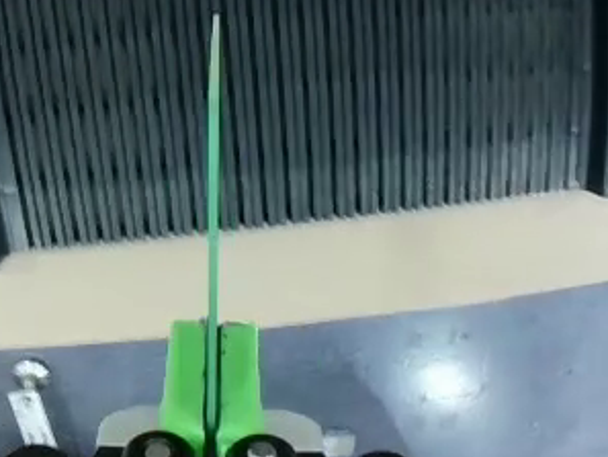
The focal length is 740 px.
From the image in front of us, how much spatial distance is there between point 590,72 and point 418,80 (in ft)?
0.429

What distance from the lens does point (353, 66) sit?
460mm

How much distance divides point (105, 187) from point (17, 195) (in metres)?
0.058

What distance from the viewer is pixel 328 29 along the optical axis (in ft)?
1.465

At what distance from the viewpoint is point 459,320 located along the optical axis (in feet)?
5.471

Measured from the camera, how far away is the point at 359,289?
54.2 centimetres

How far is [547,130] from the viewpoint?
50.1cm

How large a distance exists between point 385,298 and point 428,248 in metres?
0.049

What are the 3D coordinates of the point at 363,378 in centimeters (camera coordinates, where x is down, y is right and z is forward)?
(34.4, 14.1, 166.6)

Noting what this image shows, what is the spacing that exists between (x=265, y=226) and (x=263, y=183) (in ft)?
0.103

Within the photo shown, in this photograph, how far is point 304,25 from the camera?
44.1cm

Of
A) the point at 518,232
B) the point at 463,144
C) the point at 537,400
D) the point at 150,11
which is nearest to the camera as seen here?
the point at 150,11

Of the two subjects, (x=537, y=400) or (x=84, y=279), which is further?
(x=537, y=400)

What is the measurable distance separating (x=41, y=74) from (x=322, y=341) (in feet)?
4.117

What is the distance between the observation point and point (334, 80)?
46.1cm

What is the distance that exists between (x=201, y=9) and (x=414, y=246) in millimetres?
232

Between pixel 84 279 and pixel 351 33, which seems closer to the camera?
pixel 351 33

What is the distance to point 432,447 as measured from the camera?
1.789 meters

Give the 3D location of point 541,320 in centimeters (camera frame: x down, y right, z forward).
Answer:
(22.8, 58.0, 171.7)

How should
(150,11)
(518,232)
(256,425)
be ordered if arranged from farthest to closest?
(518,232) → (150,11) → (256,425)

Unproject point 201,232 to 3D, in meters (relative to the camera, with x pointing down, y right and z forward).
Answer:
(0.003, -0.069, 0.493)

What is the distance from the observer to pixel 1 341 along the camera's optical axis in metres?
0.507

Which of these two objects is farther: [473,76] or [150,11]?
[473,76]
